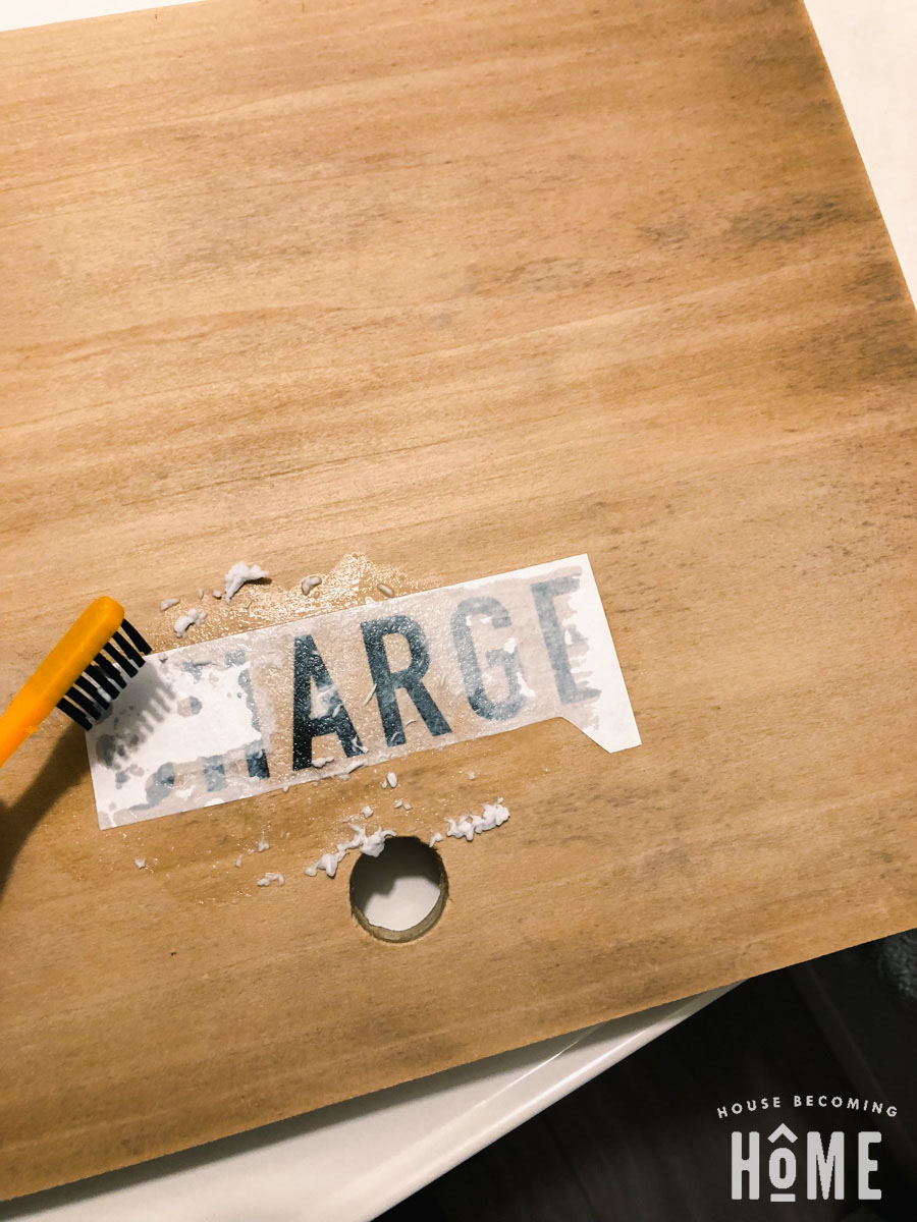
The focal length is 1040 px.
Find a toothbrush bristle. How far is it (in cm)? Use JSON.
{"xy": [105, 677], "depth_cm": 24.9}
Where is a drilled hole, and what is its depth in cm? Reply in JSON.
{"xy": [398, 890], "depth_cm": 27.3}
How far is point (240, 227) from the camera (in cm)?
26.9
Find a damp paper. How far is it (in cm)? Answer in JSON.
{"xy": [360, 692], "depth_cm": 25.9}
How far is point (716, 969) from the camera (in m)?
0.26
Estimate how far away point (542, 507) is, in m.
0.27
